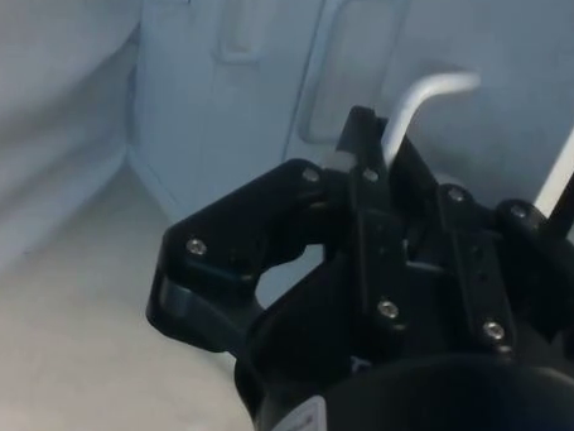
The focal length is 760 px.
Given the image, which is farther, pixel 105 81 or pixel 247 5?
pixel 105 81

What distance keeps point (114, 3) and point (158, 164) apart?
0.330ft

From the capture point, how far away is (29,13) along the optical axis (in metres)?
0.450

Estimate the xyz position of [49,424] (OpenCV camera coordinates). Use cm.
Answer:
(-21.1, 18.5, 67.3)

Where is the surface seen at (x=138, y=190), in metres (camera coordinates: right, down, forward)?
(-0.111, -0.019, 0.569)

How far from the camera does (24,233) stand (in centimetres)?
53.7

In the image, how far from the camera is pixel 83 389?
669 millimetres

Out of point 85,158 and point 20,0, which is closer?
point 20,0

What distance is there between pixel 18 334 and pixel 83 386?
10.1 centimetres

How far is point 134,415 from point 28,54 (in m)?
0.392

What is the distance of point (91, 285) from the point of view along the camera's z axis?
0.601 meters

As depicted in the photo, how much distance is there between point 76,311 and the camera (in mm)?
609

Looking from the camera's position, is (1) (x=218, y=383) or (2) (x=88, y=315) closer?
(2) (x=88, y=315)

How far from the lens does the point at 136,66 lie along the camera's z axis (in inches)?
19.93

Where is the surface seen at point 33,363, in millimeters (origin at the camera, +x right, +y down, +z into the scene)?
(-206, 120, 618)

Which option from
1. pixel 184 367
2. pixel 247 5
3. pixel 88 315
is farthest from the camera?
pixel 184 367

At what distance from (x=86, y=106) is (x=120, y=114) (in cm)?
2.7

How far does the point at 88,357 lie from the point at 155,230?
136 millimetres

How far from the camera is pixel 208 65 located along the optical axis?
1.354ft

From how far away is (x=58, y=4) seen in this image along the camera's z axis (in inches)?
17.98

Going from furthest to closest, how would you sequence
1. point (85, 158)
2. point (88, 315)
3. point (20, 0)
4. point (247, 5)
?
point (88, 315)
point (85, 158)
point (20, 0)
point (247, 5)

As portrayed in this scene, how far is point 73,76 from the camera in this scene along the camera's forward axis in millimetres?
486

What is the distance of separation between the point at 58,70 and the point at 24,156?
6.3 cm
